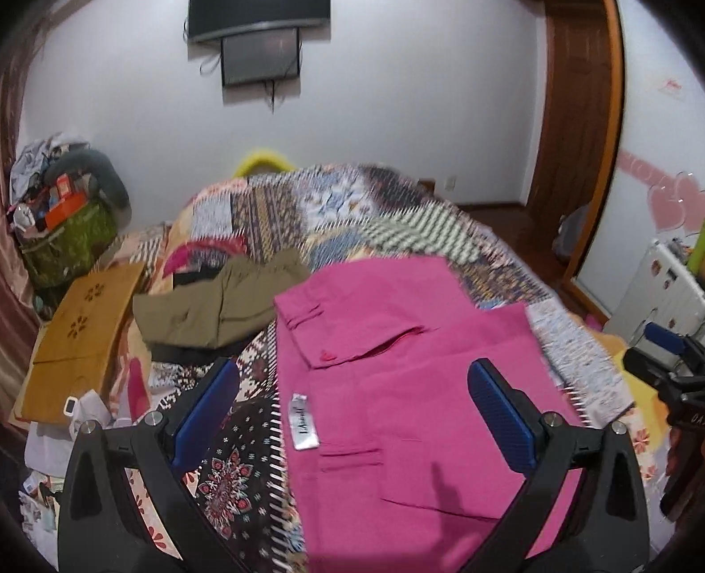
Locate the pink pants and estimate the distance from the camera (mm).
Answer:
(395, 397), 223 mm

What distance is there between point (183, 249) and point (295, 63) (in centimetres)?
110.5

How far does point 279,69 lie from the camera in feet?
3.246

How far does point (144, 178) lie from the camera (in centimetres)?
112.4

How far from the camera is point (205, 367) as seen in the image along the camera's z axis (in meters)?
0.354

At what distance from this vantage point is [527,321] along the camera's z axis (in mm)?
300

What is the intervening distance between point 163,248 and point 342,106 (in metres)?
1.160

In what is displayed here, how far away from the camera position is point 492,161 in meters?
1.754

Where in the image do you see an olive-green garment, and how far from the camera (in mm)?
(218,308), 428 mm

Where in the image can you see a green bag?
(67, 245)

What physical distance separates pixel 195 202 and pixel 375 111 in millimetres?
1167

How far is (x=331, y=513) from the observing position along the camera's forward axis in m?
0.138

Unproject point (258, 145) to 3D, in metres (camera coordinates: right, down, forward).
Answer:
(-0.506, -0.757, 1.276)

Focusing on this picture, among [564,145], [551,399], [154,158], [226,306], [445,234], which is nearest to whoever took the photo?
[551,399]

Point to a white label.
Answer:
(304,421)

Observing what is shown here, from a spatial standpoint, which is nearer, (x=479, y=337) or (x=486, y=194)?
(x=479, y=337)

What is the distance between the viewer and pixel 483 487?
145 millimetres

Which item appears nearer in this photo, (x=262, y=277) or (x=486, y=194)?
(x=262, y=277)

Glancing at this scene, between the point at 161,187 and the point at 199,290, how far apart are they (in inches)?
48.21

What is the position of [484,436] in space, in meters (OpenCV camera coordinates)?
(0.111, 0.128, 0.188)

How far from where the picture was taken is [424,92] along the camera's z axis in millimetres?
1314
